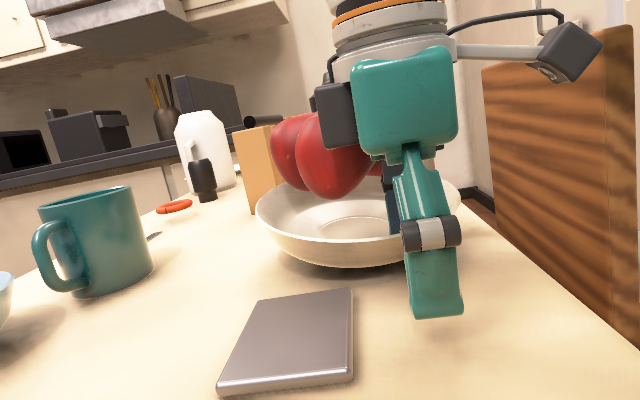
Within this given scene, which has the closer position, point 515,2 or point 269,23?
point 515,2

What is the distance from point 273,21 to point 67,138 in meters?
1.586

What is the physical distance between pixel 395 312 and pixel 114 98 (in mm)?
3612

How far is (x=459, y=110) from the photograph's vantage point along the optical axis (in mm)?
3018

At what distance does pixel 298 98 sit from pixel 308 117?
9.509ft

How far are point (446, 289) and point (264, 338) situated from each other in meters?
0.107

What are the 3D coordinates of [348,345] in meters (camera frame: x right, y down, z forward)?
(0.015, 0.077, 0.199)

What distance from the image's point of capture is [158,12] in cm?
204.7

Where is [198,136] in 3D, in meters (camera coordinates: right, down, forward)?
(-0.283, -0.148, 0.880)

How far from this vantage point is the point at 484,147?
277.2 cm

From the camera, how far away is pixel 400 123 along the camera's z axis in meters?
0.193

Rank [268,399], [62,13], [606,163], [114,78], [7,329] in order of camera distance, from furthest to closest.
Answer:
[114,78], [62,13], [606,163], [7,329], [268,399]

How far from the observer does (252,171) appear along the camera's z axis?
0.572 m

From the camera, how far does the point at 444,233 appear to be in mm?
173

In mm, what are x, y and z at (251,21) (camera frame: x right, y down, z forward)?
(-463, -1207, 2558)

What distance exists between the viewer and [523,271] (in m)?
0.253

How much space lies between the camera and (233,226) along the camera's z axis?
543mm

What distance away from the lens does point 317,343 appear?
0.206 metres

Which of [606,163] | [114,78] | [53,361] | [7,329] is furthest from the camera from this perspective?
[114,78]

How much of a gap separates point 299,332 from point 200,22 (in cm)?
255.0

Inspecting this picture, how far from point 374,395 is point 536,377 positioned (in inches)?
2.76

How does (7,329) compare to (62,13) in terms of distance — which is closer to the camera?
(7,329)

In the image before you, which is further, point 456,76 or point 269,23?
point 456,76
